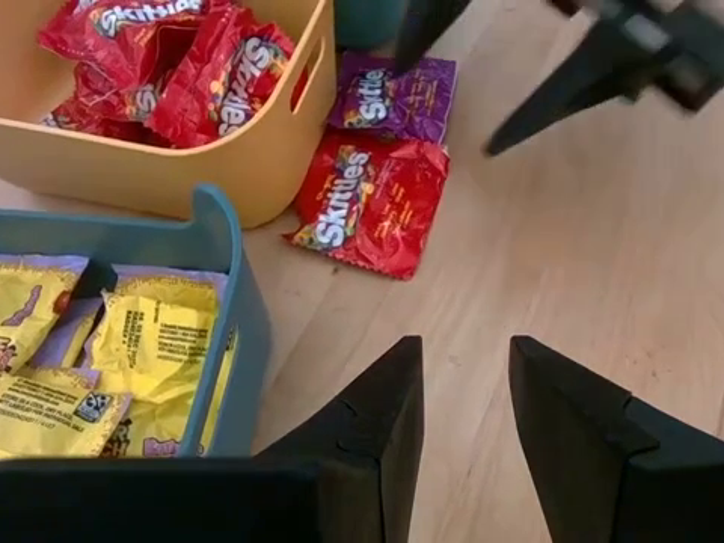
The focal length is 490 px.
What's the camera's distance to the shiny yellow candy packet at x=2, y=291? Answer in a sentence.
Seen from the camera, the shiny yellow candy packet at x=2, y=291 lies at a depth of 220 millimetres.
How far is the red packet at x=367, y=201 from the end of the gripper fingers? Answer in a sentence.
The gap from the gripper tips to the red packet at x=367, y=201 is around 158 millimetres.
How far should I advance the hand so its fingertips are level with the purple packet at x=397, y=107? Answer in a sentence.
In the gripper's forward direction, the gap from the tips to the purple packet at x=397, y=107 measures 194 millimetres.
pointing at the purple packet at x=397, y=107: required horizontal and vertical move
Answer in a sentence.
Pointing the fingers straight at the purple packet at x=397, y=107 calls for a shift of 26 millimetres to the left and 51 millimetres up.
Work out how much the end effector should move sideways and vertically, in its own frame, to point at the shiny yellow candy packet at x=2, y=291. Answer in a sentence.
The sideways and vertical offset from the gripper's axis to the shiny yellow candy packet at x=2, y=291 is 202 millimetres to the left and 26 millimetres down.
